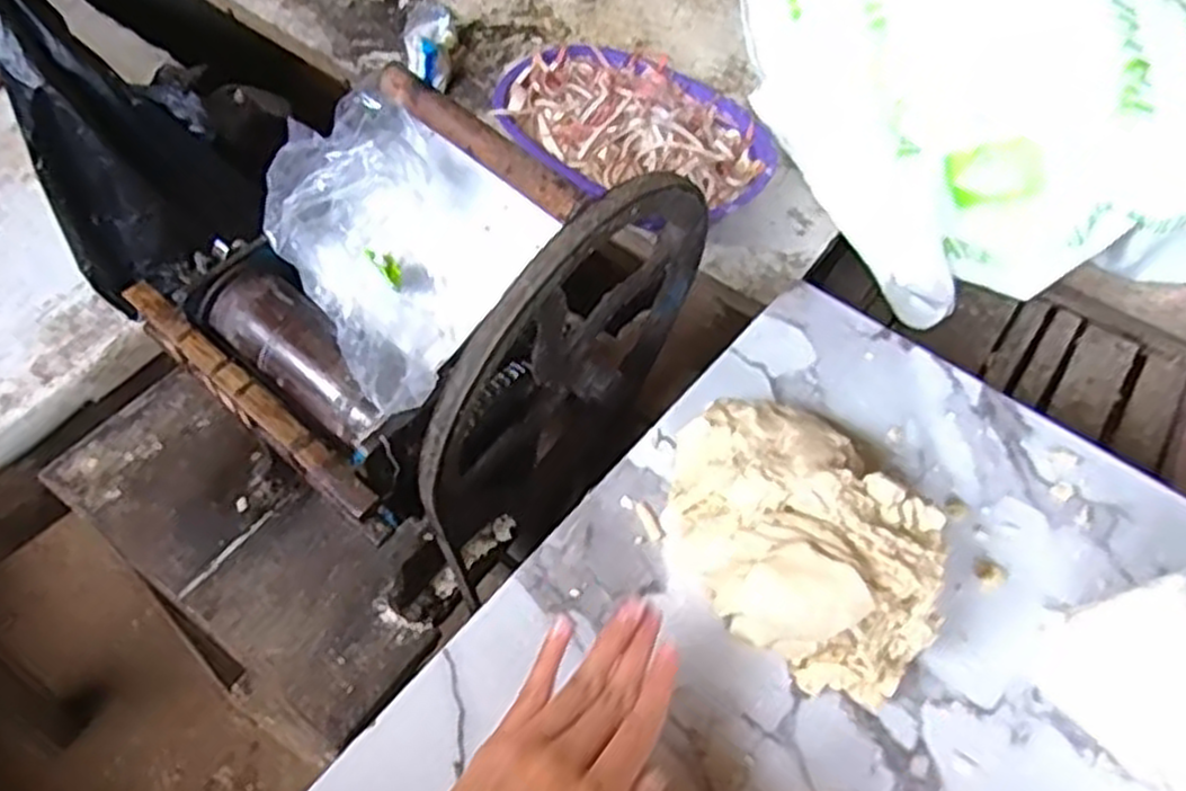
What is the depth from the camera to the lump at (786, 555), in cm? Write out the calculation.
Edge pixels: (678, 434), (932, 641)
Real size across the line of sight: about 17.2 cm
Apparent size = sqrt((932 - 678)^2 + (641 - 434)^2) = 328 px
Focal length: about 870 px
Depth = focal length * real size / apparent size = 870 * 17.2 / 328 = 45.6 cm
